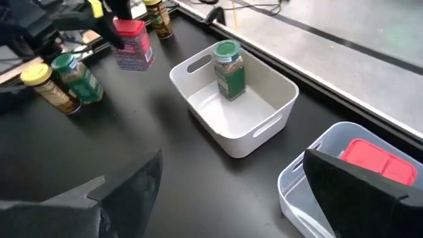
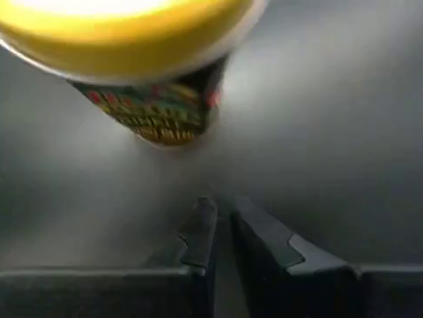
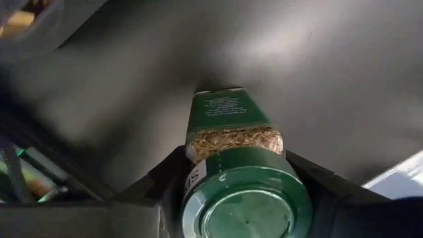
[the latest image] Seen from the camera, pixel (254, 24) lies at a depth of 15.2 centimeters.
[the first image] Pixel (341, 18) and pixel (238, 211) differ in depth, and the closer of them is pixel (238, 211).
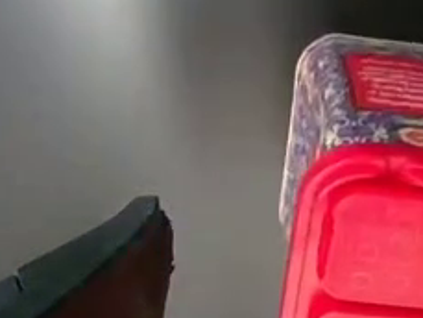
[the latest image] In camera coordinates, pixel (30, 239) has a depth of 20.6 centimeters.
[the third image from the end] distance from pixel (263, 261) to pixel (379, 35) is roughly 14.2 centimeters
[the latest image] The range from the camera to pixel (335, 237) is 9.1 centimeters.
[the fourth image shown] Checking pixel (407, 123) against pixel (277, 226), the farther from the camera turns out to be pixel (277, 226).
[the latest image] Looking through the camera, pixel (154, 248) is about 9.7 centimeters away.
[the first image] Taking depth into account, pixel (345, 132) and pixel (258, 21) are 229.3 centimeters apart.
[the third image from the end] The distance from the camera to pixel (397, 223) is 14.6 centimeters.
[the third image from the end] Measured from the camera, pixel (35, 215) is 14.1 centimeters away.
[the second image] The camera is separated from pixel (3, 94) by 14.4 centimeters.
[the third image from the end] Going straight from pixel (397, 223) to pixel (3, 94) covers 21.3 centimeters.
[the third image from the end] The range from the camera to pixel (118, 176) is 14.4 centimeters.
